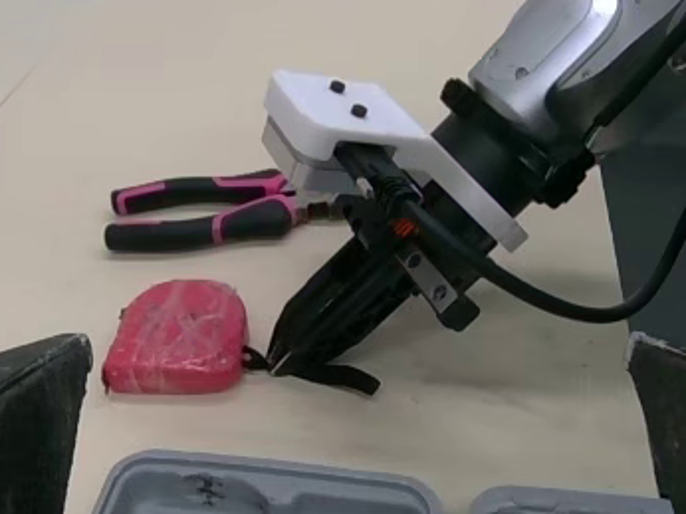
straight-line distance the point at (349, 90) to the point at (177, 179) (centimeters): 17.6
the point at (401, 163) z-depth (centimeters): 27.1
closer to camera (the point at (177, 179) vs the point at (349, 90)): point at (349, 90)
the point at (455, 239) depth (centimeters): 26.0
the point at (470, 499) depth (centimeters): 28.7
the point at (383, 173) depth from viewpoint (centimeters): 25.7
